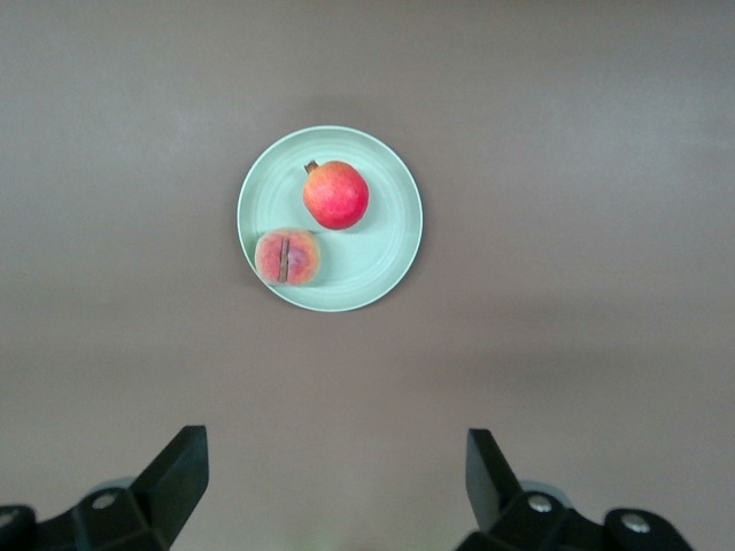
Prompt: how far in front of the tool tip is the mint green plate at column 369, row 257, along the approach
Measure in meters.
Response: 0.411 m along the approach axis.

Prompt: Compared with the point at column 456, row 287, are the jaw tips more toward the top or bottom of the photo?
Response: The jaw tips are nearer the bottom of the photo than the point at column 456, row 287.

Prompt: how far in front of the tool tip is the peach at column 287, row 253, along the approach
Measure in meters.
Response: 0.351 m along the approach axis.

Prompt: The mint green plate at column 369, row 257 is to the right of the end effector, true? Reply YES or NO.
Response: YES

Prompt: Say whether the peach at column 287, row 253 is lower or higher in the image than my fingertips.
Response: In the image, the peach at column 287, row 253 appears higher than the fingertips.

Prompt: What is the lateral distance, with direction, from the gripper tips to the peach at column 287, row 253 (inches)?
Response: For the peach at column 287, row 253: 3.2 in to the left.

